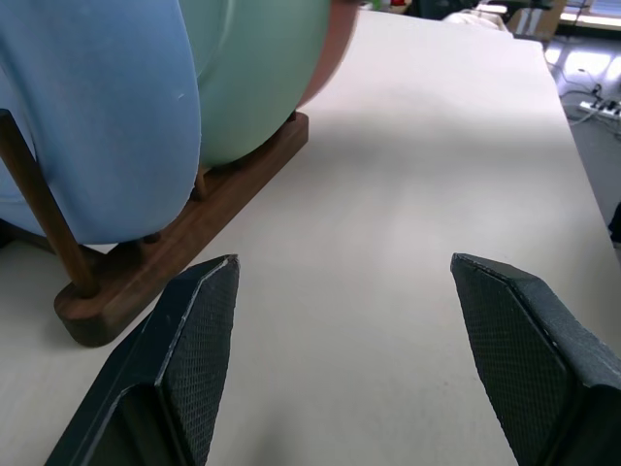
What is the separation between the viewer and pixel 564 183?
0.274m

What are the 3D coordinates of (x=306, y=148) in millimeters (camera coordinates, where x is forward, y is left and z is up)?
(293, 3, 66)

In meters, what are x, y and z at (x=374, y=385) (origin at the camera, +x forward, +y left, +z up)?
(0.153, -0.026, -0.061)

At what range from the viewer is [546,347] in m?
0.063

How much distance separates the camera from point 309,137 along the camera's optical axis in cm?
30.6

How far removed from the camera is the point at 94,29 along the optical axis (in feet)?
0.309

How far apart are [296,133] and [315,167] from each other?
0.096ft

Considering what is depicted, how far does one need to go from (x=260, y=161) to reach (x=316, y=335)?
0.125 m

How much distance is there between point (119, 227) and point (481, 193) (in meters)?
0.221

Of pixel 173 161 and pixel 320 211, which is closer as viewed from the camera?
pixel 173 161

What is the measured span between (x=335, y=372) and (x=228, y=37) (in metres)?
0.151

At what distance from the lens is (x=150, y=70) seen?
0.105 m

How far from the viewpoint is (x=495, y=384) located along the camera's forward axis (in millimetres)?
80

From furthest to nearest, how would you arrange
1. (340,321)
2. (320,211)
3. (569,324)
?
(320,211), (340,321), (569,324)

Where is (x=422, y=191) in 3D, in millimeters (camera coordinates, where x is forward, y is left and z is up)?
(257, -75, 29)

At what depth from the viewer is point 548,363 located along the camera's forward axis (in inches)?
2.46

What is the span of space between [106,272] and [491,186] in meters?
0.242

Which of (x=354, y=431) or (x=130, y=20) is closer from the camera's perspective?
(x=130, y=20)

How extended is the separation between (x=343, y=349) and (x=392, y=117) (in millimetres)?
237

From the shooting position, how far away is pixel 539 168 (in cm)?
28.9

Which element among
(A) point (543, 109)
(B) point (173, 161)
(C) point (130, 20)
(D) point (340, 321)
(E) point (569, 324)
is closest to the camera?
(E) point (569, 324)

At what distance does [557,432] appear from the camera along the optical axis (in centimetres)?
6.1

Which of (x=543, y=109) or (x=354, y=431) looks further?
(x=543, y=109)
